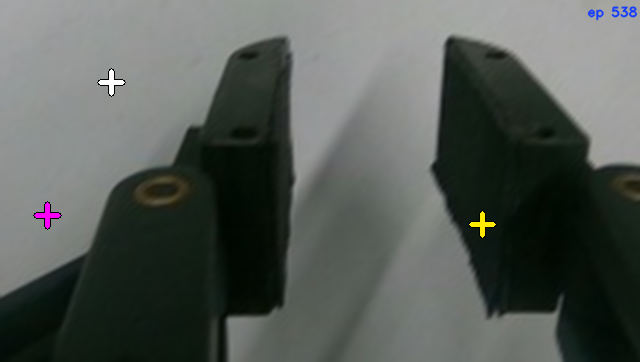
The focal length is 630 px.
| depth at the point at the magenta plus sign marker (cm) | 12.2 |
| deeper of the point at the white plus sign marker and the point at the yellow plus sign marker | point at the white plus sign marker |
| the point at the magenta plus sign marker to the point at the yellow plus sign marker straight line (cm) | 8.2 |
